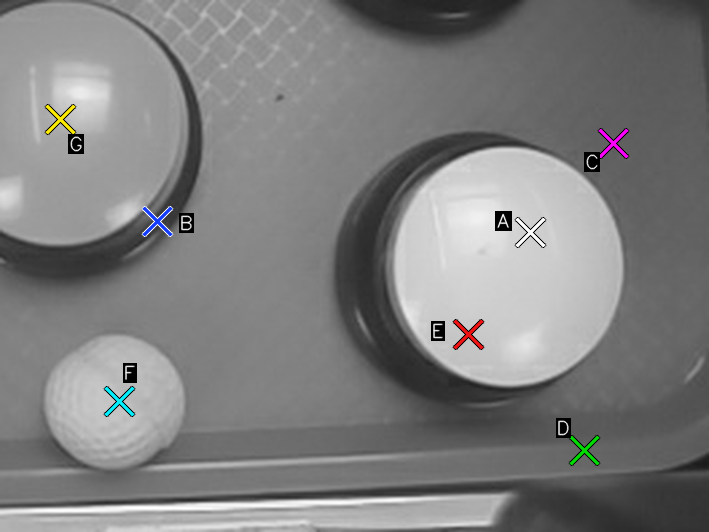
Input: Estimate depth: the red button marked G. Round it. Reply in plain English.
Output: Relative to the camera, the red button marked G sits at a depth of 10 inches.
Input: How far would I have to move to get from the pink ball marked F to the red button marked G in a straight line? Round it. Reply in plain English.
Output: The 3D distance between the pink ball marked F and the red button marked G comes to 3 inches.
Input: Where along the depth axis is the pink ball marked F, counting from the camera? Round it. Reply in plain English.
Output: In camera coordinates, the pink ball marked F has a depth of 10 inches.
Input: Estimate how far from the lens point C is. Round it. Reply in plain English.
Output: The depth of point C is 13 inches.
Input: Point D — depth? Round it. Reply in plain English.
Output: The distance from the camera to point D is 12 inches.
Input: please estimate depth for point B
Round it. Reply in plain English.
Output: Looking through the camera, point B is about 11 inches away.
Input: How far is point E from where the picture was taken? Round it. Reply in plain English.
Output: Point E is at a depth of 11 inches.
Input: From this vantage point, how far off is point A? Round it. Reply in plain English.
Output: Point A is at a depth of 11 inches.
